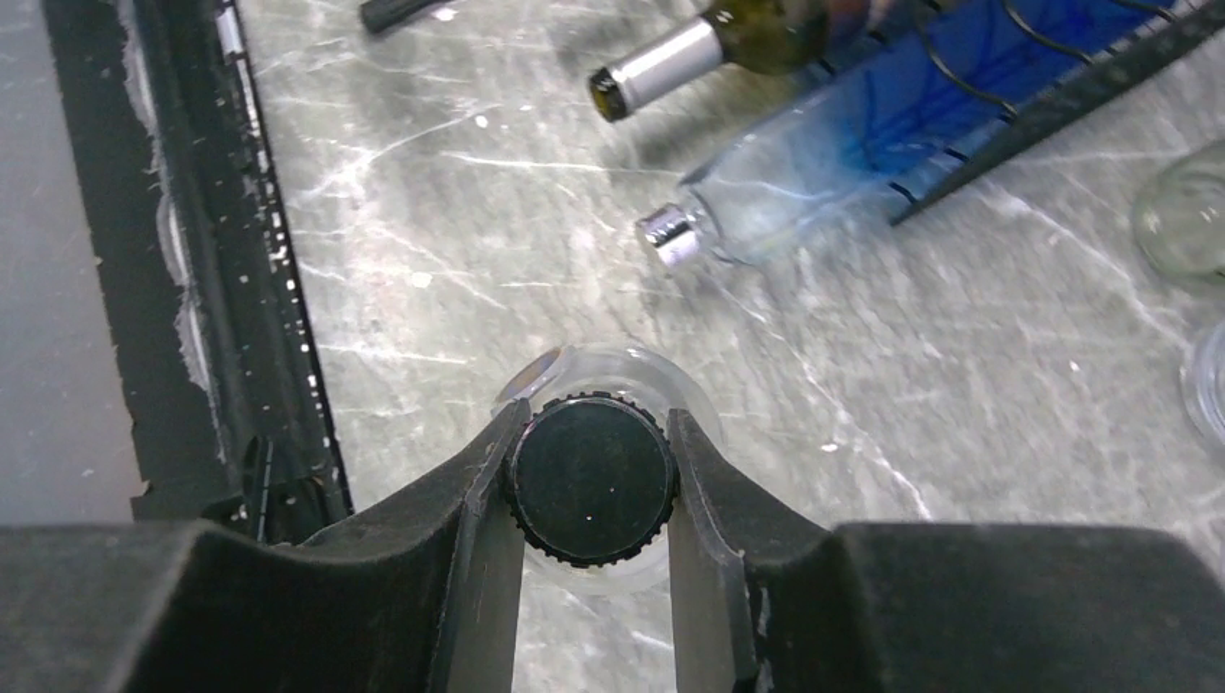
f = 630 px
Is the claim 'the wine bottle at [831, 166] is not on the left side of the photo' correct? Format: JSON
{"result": "yes"}
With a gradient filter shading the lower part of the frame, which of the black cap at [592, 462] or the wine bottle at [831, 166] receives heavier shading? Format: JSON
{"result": "the black cap"}
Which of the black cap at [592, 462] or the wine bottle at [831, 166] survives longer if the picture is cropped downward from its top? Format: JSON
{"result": "the black cap"}
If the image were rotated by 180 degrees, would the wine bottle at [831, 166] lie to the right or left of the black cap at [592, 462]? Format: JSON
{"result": "left"}
